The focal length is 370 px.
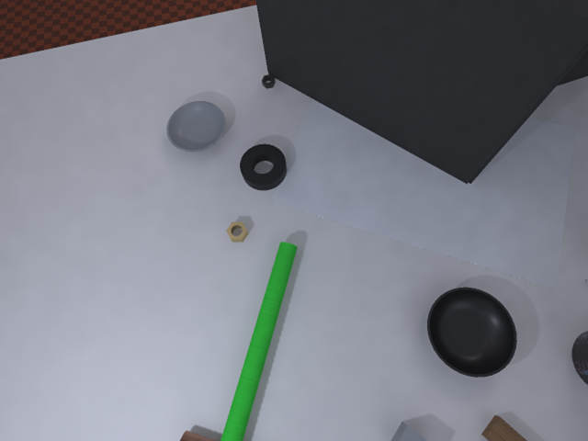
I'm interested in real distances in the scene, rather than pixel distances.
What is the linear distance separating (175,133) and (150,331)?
0.973 ft

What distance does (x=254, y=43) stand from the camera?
654 mm

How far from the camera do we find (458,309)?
474 mm

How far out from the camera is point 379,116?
1.754ft

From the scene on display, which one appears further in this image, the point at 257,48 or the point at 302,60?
the point at 257,48

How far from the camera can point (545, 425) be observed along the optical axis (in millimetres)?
428

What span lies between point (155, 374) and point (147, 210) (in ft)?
0.747

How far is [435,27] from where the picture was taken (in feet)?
1.210

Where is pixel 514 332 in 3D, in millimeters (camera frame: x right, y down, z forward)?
(260, 132, 441)

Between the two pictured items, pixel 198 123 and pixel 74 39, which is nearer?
pixel 198 123

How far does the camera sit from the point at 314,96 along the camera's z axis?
1.958ft

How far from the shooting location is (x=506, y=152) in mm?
552

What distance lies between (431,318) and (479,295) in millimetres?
67

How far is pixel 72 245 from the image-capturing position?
0.540 metres

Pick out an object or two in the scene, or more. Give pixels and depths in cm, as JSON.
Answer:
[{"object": "nut", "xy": [234, 227], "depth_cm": 52.7}, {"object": "bowl", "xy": [196, 126], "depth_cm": 59.5}]

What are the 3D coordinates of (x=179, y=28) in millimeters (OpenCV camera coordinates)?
(-207, -347, 676)

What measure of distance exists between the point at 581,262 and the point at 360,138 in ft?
1.115

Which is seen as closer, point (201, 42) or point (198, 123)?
point (198, 123)
